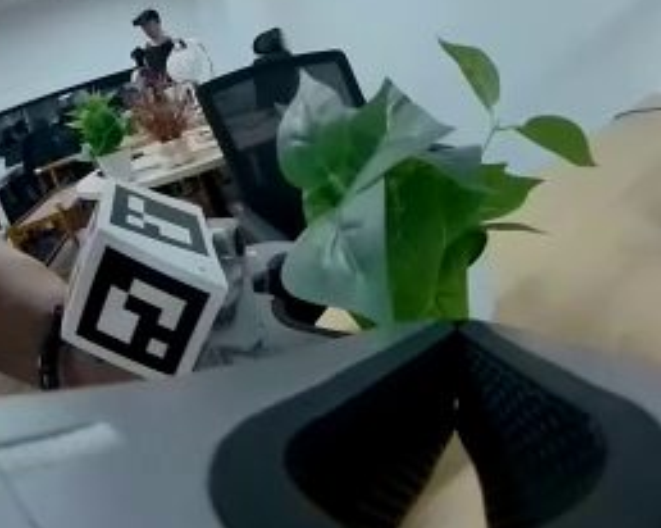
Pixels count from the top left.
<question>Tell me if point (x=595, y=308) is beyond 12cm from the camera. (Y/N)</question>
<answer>Y</answer>
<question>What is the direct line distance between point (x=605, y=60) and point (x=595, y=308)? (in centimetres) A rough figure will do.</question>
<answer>72cm</answer>
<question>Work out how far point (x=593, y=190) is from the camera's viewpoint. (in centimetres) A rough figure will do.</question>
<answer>37cm</answer>
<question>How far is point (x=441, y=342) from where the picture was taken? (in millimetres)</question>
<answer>105mm</answer>
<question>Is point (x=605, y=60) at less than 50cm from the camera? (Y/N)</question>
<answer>N</answer>
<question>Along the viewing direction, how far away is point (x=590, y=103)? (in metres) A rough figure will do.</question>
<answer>0.72m</answer>
